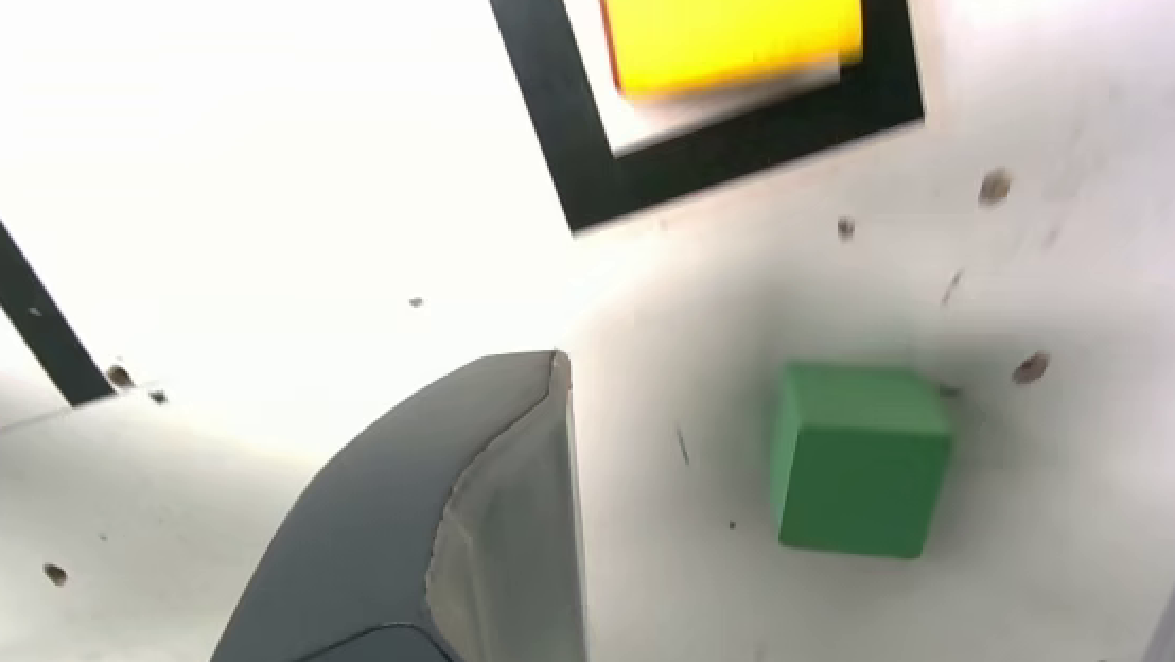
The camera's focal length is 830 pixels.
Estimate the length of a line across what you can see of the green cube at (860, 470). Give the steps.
Physical span ≈ 5.6 cm
Edges: (856, 553), (866, 365)
Span in pixels = √((866 - 856)² + (553 - 365)²) = 188 px
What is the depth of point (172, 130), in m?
0.24
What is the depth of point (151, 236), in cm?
25.4
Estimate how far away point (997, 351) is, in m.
0.24
